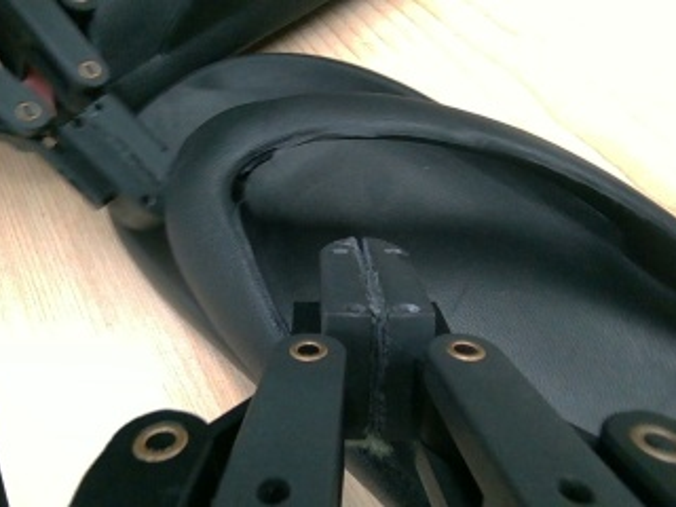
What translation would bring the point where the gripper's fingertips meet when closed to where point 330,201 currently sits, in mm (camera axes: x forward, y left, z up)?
(51, 8, 25)

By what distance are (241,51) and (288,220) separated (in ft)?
0.33

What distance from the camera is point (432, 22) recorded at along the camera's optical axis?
0.655 ft

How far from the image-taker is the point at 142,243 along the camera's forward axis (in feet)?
0.54

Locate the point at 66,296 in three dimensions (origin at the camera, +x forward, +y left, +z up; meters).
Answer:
(0.182, 0.110, -0.018)

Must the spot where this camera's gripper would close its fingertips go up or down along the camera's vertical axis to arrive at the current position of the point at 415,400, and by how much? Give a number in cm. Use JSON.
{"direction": "down", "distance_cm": 1.9}

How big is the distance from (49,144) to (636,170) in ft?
0.61

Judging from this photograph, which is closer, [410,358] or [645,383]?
[410,358]

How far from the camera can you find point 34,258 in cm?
19.1

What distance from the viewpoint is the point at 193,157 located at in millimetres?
106

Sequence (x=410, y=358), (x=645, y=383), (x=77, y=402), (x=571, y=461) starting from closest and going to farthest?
(x=571, y=461) < (x=410, y=358) < (x=645, y=383) < (x=77, y=402)

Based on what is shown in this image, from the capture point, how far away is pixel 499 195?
0.16m

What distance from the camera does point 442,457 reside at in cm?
6.9

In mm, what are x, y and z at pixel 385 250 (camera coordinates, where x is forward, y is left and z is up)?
(98, -10, 1)

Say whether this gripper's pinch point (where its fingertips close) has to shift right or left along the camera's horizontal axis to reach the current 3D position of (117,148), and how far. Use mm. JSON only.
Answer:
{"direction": "left", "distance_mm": 69}

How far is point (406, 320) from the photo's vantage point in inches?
3.03

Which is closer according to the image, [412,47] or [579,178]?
[579,178]

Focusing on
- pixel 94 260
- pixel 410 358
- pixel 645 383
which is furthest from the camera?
pixel 94 260

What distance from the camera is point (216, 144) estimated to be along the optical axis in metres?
0.11

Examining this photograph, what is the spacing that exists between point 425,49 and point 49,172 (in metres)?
0.18

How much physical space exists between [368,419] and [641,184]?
13.3cm

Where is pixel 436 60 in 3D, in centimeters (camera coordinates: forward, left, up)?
(19.2, -4.1, 8.0)

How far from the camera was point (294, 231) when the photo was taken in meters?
0.16

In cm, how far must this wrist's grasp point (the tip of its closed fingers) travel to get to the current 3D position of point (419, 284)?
2.9

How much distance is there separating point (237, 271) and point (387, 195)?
3.23 inches

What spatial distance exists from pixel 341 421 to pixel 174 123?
0.17 m
